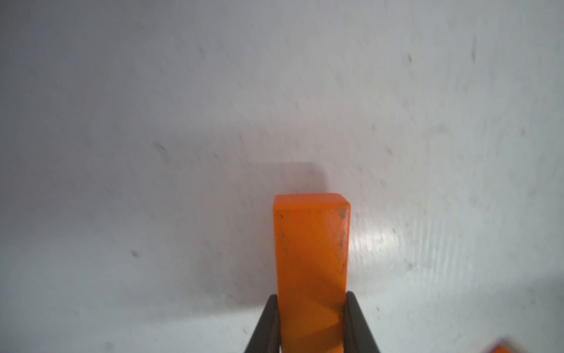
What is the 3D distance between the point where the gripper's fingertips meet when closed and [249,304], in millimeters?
29

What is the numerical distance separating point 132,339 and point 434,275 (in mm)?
165

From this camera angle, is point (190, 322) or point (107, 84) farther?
point (190, 322)

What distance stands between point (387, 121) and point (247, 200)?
7.2 centimetres

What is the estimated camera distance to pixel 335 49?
3.14 inches

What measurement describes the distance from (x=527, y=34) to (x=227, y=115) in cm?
12.9

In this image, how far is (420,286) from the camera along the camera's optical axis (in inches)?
4.20

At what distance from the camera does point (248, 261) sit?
0.100 meters

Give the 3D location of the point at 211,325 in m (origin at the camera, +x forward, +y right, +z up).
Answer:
(0.107, -0.047, -0.070)

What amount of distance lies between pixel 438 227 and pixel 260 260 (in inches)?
3.59

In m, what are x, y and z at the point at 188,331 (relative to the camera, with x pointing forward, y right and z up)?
(0.107, -0.060, -0.074)

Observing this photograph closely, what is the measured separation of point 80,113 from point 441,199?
0.536 feet

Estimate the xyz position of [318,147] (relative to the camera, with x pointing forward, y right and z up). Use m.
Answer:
(0.088, 0.010, 0.017)

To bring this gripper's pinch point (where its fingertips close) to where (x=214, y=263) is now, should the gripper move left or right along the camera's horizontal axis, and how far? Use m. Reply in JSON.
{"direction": "left", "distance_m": 0.042}

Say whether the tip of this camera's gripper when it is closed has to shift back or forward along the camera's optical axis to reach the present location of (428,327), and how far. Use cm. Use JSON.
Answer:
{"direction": "forward", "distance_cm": 1.8}

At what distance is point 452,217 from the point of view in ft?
0.324

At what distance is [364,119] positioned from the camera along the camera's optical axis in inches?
3.41

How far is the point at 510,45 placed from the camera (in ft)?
0.271

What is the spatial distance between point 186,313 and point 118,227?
0.173ft

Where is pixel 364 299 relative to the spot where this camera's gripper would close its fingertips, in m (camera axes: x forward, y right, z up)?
(0.012, 0.036, -0.006)

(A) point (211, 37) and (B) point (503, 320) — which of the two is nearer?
(A) point (211, 37)

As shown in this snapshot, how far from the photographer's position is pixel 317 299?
0.077 metres

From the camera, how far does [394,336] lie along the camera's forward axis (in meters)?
0.113

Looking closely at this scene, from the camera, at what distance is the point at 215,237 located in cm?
9.6

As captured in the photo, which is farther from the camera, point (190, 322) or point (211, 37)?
point (190, 322)
